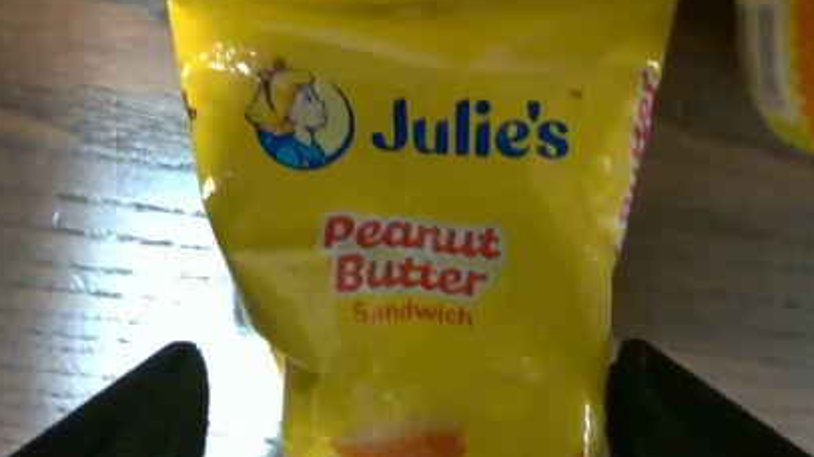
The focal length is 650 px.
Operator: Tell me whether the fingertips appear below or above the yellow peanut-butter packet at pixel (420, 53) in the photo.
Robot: The fingertips appear below the yellow peanut-butter packet at pixel (420, 53) in the photo.
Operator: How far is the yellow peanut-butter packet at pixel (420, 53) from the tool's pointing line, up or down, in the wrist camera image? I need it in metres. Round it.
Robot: From the hand camera's perspective, the yellow peanut-butter packet at pixel (420, 53) is offset from the gripper centerline by 0.05 metres up.
